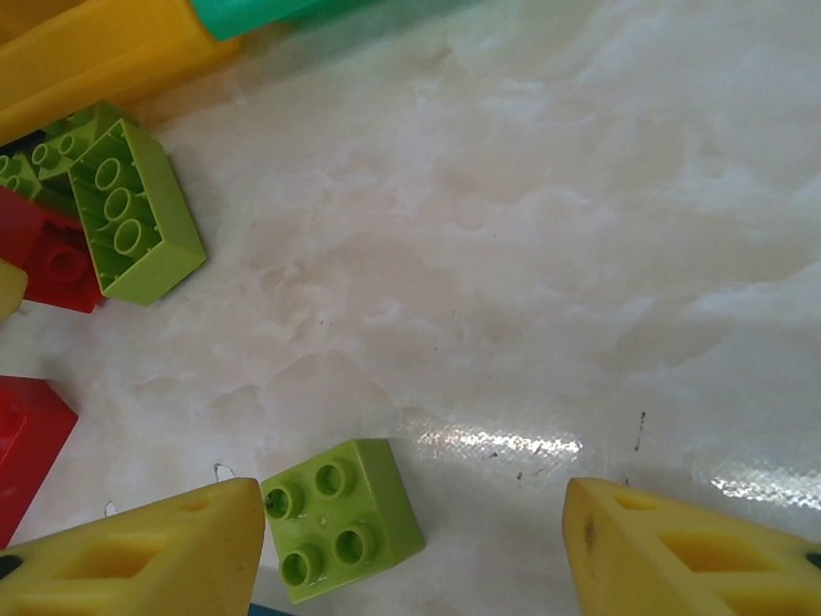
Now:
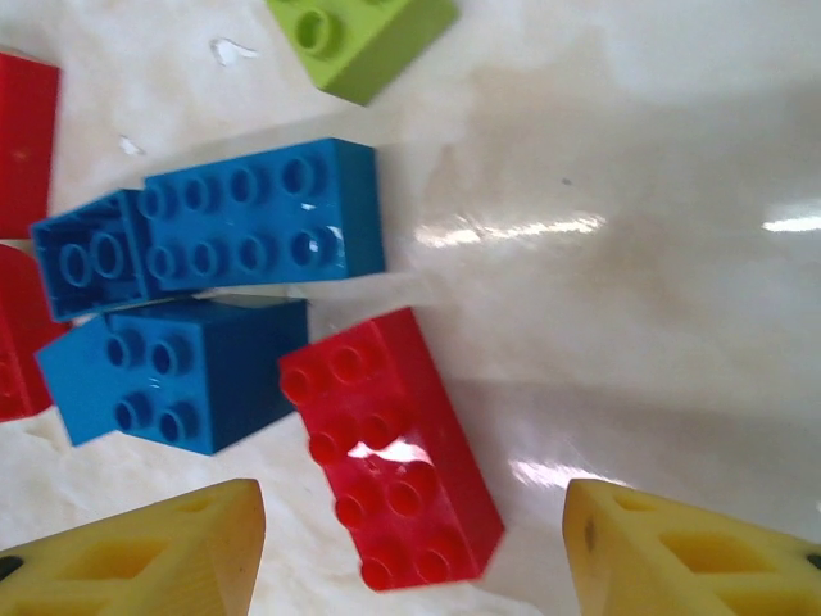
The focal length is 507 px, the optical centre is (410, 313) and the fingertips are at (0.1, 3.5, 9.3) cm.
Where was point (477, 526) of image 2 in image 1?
out of view
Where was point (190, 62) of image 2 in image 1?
[191, 470]
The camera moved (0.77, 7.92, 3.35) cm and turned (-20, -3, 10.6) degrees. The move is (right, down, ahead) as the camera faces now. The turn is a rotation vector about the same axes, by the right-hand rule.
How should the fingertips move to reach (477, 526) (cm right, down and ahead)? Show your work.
Match in image 1: out of view, so can't triangulate
Depth by eye ≈ 11.9 cm
Right of the camera = (x − centre x) × depth ÷ focal length = (477 − 410) × 11.9 ÷ 507 = 1.6 cm
Down from the camera = (y − centre y) × depth ÷ focal length = (526 − 313) × 11.9 ÷ 507 = 5.0 cm
Offset = (right, down, depth) − fingertips = (1.6, 5.0, 11.9) − (0.1, 3.5, 9.3) = (1.5, 1.5, 2.6) cm
Would the fingertips close on that exact spot? no
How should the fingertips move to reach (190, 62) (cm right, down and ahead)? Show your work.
Match in image 1: (191, 470)
Lens distortion: small
With the camera's turn undone = (191, 470) rotated by (20, 3, -10.6) degrees = (247, 320)
Disparity in y = 320 − 62 = 258 px
Pixels from centre = 320 − 313 = 7 px
Depth = (focal length × move down − pixels from centre × move ahead) ÷ disparity = (507 × 7.92 − 7 × 3.35) ÷ 258 = (4015.44 − 23.45) ÷ 258 = 3991.99 ÷ 258 = 15.5 cm
Right of the camera = (x − centre x) × depth ÷ focal length = (190 − 410) × 15.5 ÷ 507 = -6.7 cm
Down from the camera = (y − centre y) × depth ÷ focal length = (62 − 313) × 15.5 ÷ 507 = -7.7 cm
Offset = (right, down, depth) − fingertips = (-6.7, -7.7, 15.5) − (0.1, 3.5, 9.3) = (-6.8, -11.2, 6.2) cm
Would the fingertips close on that exact spot? no
